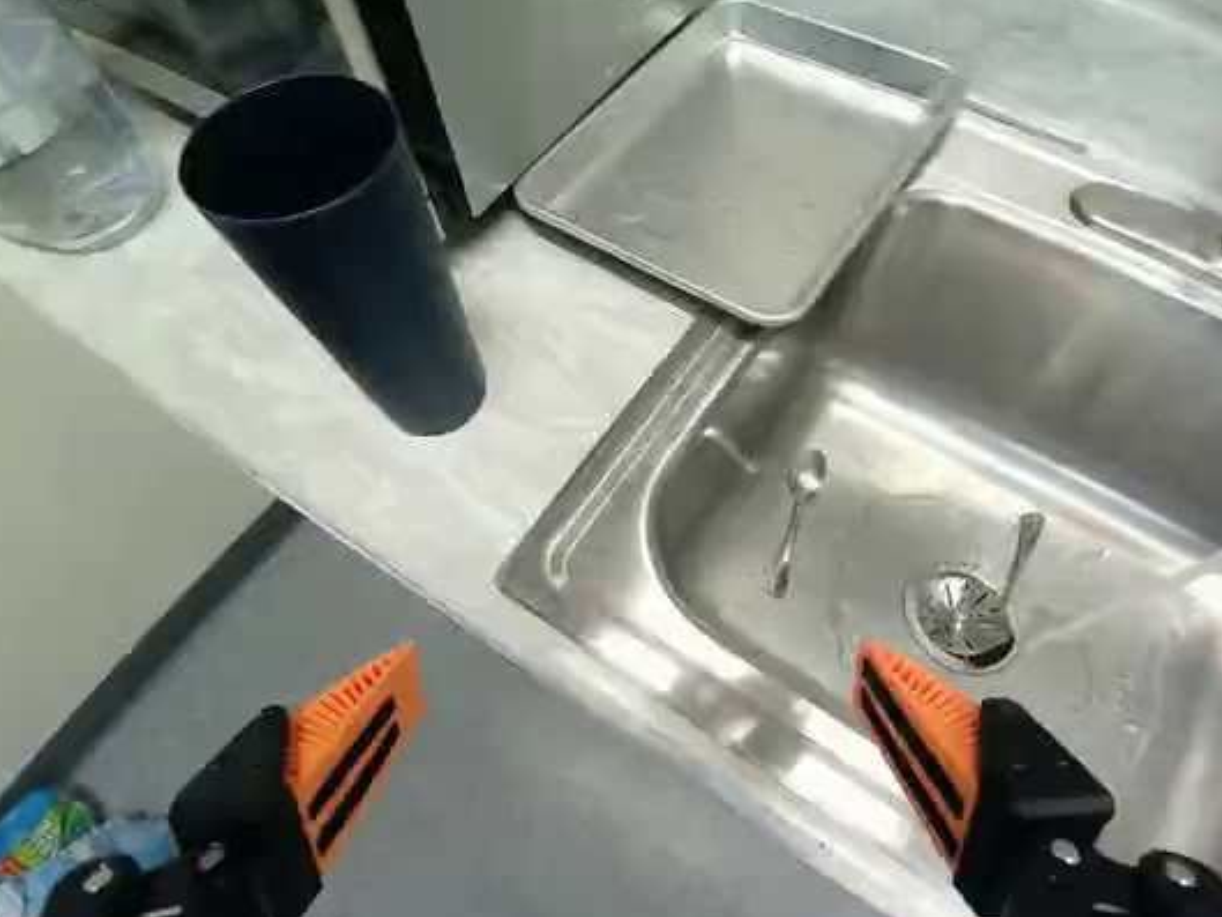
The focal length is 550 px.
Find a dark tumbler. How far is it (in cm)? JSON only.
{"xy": [343, 239], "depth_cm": 21.2}
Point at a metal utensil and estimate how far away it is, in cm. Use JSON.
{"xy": [1017, 560], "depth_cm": 53.8}
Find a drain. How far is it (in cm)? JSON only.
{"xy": [959, 624], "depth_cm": 52.3}
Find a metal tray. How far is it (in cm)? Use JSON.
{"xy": [742, 160], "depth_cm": 44.0}
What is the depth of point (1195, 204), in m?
0.43
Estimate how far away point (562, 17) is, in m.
0.35
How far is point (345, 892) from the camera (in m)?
0.94
